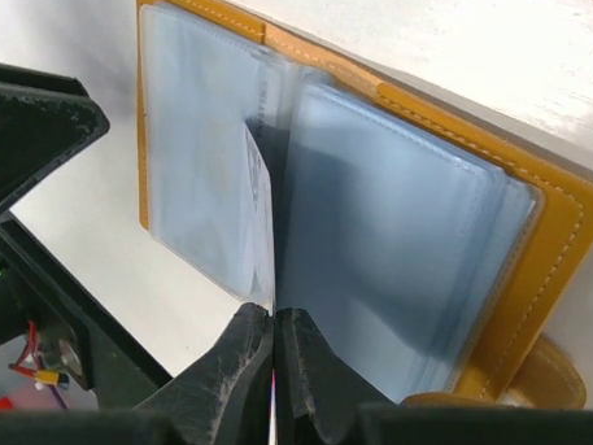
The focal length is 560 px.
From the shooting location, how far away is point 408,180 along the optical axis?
134mm

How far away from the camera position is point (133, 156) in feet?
0.803

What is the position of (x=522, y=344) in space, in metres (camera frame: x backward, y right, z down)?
(-0.132, 0.053, 0.029)

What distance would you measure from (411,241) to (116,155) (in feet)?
0.540

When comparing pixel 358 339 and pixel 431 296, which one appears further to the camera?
pixel 358 339

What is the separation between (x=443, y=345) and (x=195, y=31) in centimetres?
11.8

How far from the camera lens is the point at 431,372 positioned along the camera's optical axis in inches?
5.85

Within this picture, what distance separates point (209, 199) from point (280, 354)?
0.093 meters

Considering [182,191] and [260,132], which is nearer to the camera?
[260,132]

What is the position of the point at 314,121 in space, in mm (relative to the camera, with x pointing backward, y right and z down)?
(-150, 5, -27)

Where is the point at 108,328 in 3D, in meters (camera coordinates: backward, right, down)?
(-0.358, -0.123, 0.069)

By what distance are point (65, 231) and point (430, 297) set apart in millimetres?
266

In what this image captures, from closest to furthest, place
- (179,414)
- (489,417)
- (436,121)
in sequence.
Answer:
(489,417)
(179,414)
(436,121)

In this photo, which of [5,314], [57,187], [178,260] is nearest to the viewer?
[178,260]

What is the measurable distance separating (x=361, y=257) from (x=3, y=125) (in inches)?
5.05

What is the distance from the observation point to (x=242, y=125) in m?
0.171

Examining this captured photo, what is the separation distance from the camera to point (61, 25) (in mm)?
246

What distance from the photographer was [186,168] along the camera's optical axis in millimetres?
201

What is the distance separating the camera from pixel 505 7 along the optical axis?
11.5 cm

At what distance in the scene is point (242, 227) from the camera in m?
0.188

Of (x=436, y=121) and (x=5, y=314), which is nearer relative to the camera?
(x=436, y=121)

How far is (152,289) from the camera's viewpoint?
28.2 cm

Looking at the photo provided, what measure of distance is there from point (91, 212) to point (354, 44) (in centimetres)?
20.5
